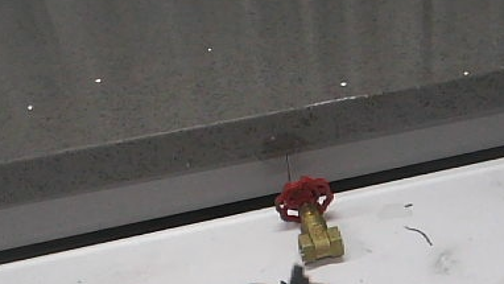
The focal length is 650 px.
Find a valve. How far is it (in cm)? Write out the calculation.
Pixel: (304, 200)
Endpoints: (299, 178), (316, 260)
Span in the image = sqrt((316 - 299)**2 + (260 - 178)**2) = 84 px
Real span ~ 7.3 cm
Distance = focal length * real span / span in the image = 650 * 7.3 / 84 = 56.5 cm
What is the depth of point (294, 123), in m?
0.57
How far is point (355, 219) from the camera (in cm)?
57.5
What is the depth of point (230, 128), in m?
0.56
